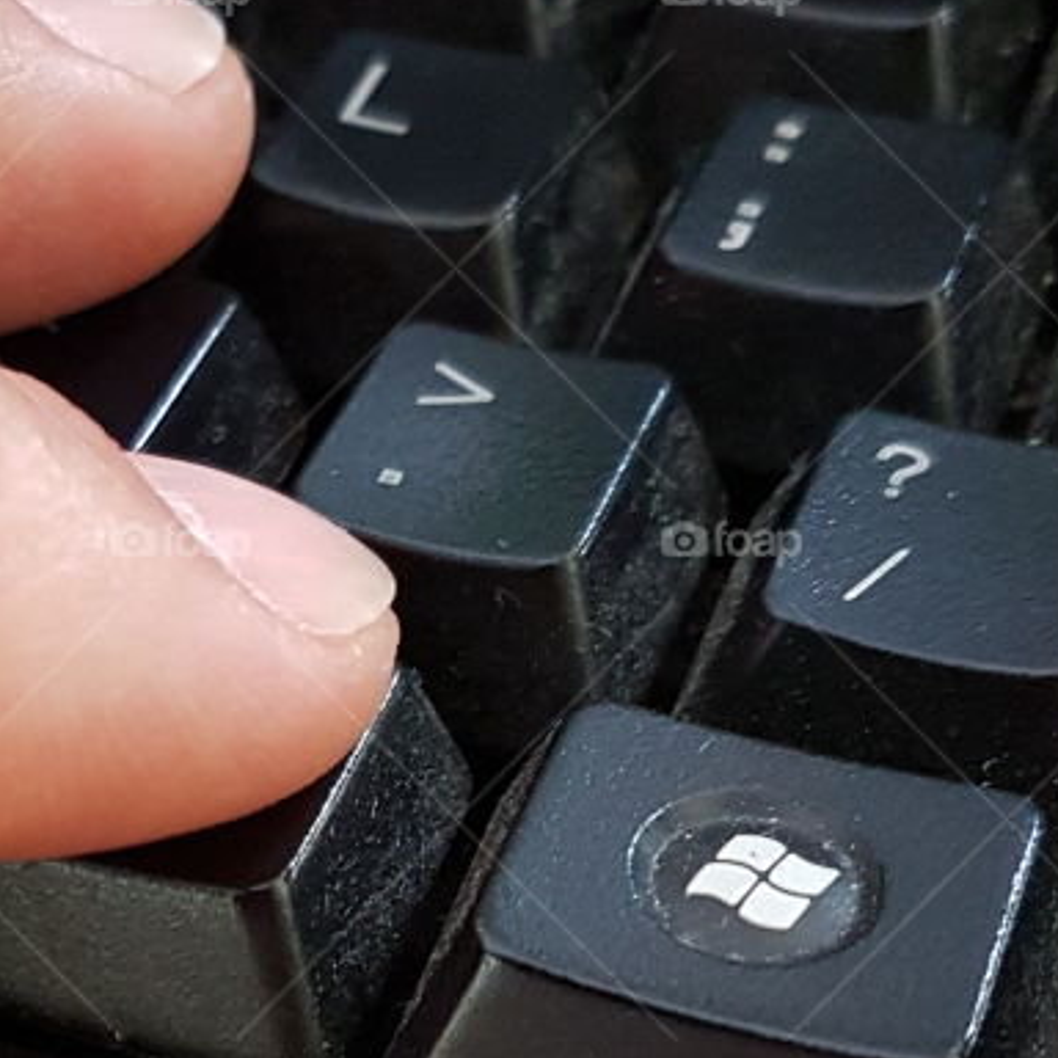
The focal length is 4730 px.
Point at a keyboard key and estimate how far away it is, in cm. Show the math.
Position in the image: (756, 990)
Edge pixels: (453, 940), (1053, 1045)
Apparent span = √((1053 - 453)² + (1045 - 940)²) = 609 px
True span ≈ 1.8 cm
Depth = focal length × true span / apparent span = 4730 × 1.8 / 609 = 14.0 cm
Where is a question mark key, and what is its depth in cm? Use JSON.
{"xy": [960, 618], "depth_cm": 14.8}
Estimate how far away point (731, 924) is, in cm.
14.2
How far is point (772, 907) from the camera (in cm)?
14.2
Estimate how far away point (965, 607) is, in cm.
14.8
